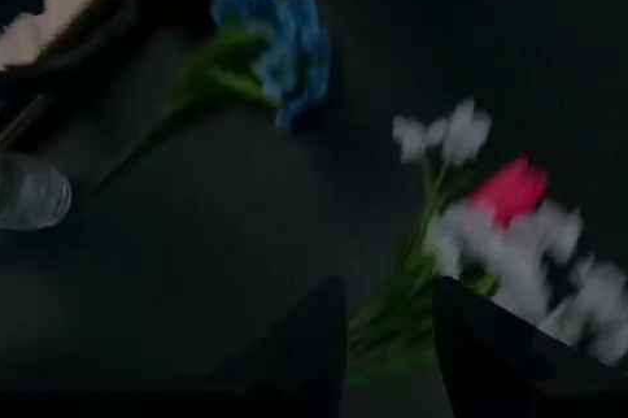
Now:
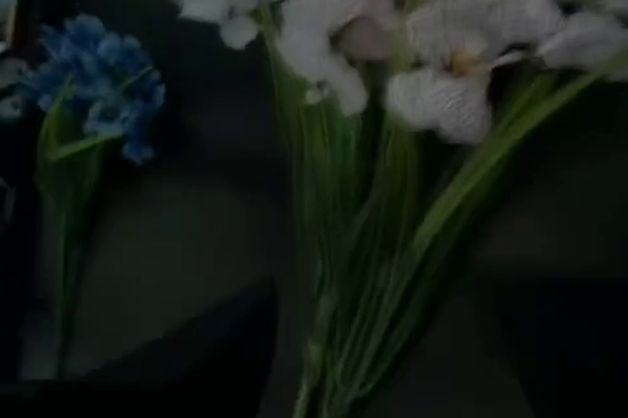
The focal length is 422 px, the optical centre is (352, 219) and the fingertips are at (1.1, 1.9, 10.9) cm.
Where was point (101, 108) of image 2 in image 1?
[276, 65]
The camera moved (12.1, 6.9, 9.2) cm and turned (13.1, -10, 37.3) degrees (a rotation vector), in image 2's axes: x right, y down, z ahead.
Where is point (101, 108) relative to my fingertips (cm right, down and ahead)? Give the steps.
In image 1: (276, 65)
Lens distortion: small
Without the rotation = (276, 65) rotated by (-13.1, 10, -37.3) degrees = (305, 213)
Shift in x = 305 - 101 = 204 px
Pixels from centre = 305 - 352 = -47 px
Depth = (focal length × move right - pixels from centre × move ahead) / shift = (422 × 12.1 - (-47) × 9.2) / 204 = (5106.2 - (-432.4)) / 204 = 5538.6 / 204 = 27.2 cm
Right of the camera ≈ -16.3 cm
Down from the camera ≈ -7.3 cm
From the fingertips = (right, down, depth) - fingertips = (-16.3, -7.3, 27.2) - (1.1, 1.9, 10.9) = (-17.4, -9.2, 16.3) cm
Between the fingers? no
